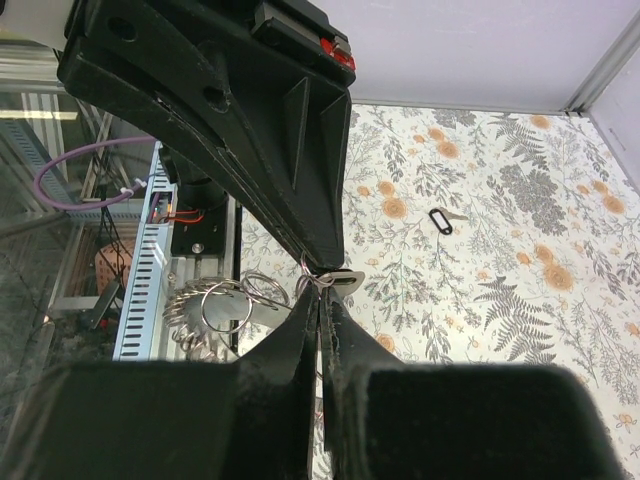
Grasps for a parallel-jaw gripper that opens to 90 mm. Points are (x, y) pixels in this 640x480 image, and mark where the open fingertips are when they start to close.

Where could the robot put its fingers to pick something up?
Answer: [[30, 203], [57, 192]]

